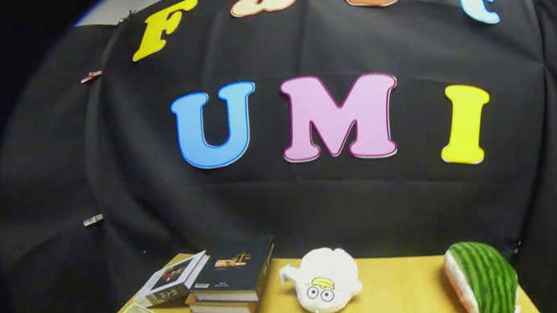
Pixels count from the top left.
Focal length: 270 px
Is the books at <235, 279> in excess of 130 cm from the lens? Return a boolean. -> false
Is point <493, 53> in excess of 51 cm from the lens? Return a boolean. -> true
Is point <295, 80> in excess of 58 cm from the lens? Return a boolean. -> true
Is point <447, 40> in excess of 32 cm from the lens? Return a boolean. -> true
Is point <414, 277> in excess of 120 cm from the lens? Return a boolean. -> false
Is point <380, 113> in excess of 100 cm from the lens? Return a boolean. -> false
